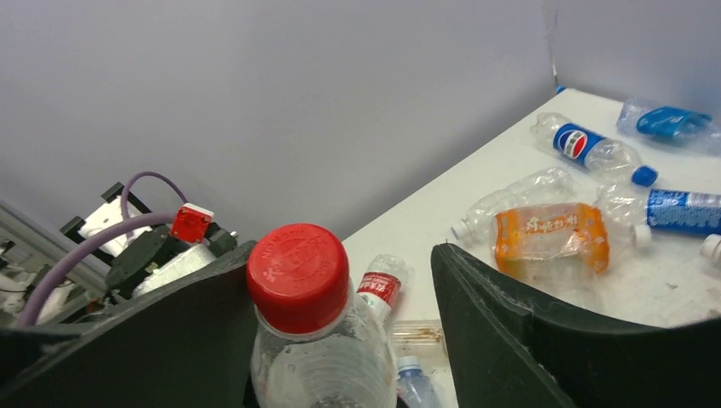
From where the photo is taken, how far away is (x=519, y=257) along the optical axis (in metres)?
0.51

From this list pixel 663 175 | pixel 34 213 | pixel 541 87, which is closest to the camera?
pixel 663 175

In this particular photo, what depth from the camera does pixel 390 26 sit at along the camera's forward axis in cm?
67.2

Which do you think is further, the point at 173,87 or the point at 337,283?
the point at 173,87

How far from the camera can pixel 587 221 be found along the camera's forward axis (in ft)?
1.62

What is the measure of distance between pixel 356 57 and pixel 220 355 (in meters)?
0.66

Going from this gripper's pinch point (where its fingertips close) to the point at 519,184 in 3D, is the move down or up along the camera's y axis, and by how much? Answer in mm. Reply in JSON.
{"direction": "up", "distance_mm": 50}

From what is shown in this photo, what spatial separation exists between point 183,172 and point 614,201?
69.7 centimetres

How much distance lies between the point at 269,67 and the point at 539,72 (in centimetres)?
60.0

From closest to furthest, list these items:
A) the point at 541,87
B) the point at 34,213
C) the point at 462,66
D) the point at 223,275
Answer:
1. the point at 223,275
2. the point at 34,213
3. the point at 462,66
4. the point at 541,87

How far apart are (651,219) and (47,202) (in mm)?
923

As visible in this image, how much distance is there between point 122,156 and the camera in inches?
24.42

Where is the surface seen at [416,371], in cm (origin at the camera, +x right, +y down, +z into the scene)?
(7.8, 22.5, 49.2)

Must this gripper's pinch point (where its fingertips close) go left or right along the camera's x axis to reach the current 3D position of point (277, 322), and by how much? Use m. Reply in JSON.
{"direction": "left", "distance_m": 0.020}

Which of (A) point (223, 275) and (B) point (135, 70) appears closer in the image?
(A) point (223, 275)

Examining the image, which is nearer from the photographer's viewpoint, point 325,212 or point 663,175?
point 663,175

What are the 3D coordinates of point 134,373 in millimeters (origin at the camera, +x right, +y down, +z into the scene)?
(-37, 29, 61)

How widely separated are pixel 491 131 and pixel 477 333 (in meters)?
0.84

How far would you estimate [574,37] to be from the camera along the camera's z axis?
28.97 inches

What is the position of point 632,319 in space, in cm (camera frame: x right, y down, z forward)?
(33.7, 14.2, 44.8)

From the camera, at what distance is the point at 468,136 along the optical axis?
848mm

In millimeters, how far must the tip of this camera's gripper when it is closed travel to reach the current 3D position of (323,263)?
44

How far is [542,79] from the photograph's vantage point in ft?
2.77

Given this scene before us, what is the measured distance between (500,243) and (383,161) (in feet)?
1.13

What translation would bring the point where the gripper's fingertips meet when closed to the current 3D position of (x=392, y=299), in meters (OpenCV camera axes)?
(0.059, 0.138, 0.452)

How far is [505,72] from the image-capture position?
80.1cm

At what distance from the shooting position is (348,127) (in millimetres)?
736
